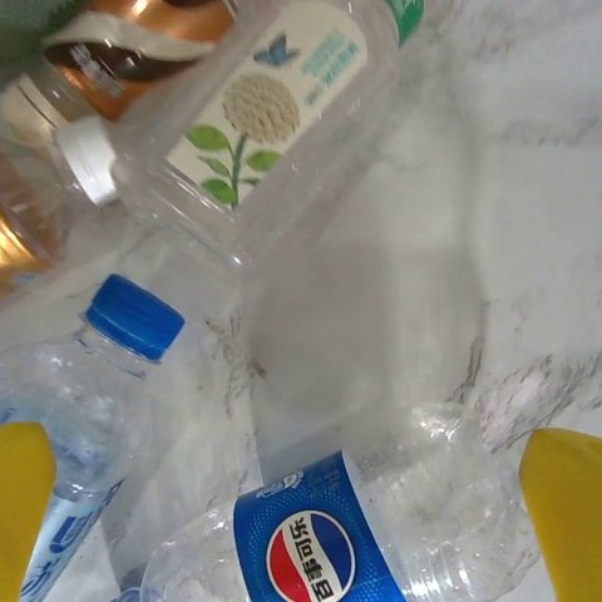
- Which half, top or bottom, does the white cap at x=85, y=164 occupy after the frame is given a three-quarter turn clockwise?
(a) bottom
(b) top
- a
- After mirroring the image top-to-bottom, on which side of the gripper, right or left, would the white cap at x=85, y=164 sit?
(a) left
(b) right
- a
